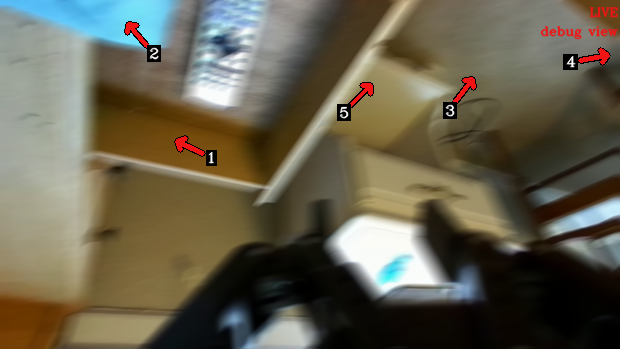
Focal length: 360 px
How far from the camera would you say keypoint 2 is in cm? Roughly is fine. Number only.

20

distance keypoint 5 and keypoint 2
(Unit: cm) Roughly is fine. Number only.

88

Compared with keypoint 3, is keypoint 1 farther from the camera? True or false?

false

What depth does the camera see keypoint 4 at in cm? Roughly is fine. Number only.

115

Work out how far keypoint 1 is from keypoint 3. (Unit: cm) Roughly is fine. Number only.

106

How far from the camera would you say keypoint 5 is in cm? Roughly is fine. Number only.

102

